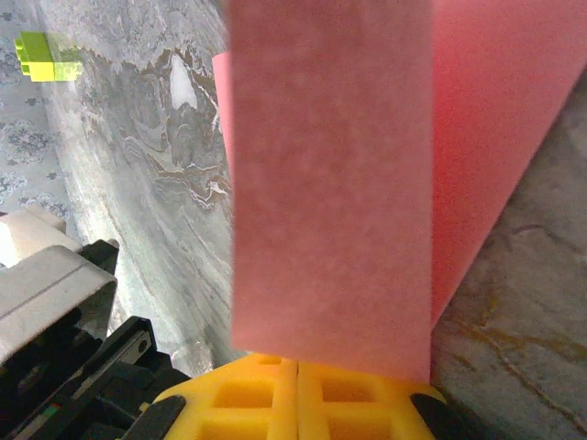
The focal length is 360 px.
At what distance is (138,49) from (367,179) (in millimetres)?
136

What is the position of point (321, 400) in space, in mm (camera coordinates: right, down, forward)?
(5, 31, 62)

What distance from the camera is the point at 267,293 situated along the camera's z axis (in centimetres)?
6.1

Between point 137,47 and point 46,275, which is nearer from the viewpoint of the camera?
point 46,275

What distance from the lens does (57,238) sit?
4.89 inches

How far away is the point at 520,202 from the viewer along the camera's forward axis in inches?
1.82

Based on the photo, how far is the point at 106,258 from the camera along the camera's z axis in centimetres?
12.7

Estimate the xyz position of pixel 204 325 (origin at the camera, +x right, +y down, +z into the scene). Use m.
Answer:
(-0.042, 0.049, 0.167)

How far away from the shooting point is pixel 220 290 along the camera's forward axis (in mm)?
139

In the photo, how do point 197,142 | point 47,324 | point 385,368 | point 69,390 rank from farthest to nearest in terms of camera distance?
point 69,390, point 197,142, point 47,324, point 385,368

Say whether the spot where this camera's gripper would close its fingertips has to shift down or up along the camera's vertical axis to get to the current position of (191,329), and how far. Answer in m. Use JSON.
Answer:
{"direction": "down", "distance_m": 0.022}

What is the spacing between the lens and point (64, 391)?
0.14 meters

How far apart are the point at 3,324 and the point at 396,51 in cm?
10.6

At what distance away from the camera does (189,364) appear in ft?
0.69

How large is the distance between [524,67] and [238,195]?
39 millimetres

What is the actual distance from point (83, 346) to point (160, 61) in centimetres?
10.9

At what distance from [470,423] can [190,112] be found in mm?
113

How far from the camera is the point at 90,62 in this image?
21.8cm

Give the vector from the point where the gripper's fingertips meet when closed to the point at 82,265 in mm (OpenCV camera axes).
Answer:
(-67, -21, 18)

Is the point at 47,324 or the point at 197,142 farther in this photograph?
the point at 197,142

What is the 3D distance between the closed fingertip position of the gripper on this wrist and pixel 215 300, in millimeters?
63

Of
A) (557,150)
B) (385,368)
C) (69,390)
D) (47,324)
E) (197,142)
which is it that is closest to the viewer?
(557,150)

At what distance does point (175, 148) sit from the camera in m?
0.14

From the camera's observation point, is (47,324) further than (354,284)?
Yes

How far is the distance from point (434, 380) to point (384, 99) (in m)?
0.05

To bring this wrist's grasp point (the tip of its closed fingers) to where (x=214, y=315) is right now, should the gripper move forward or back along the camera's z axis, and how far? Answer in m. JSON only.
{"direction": "forward", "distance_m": 0.060}

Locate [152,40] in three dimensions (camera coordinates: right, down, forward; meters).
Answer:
(-0.052, -0.066, 0.130)
